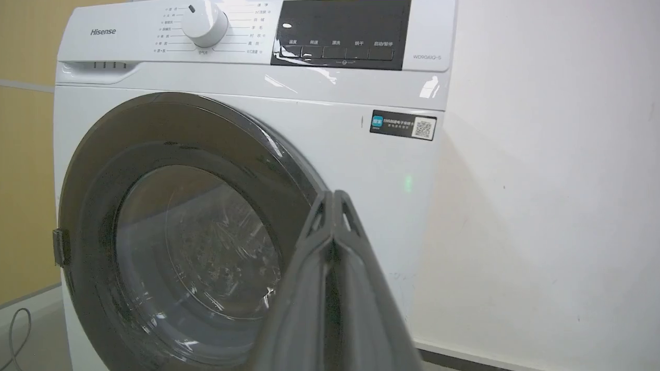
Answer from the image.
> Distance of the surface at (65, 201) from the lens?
372mm
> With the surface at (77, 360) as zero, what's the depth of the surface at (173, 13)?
-129mm
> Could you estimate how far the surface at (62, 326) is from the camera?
795mm
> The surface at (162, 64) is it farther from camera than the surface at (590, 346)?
nope
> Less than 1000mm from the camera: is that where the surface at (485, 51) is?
yep
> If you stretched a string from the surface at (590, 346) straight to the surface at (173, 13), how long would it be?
1287mm
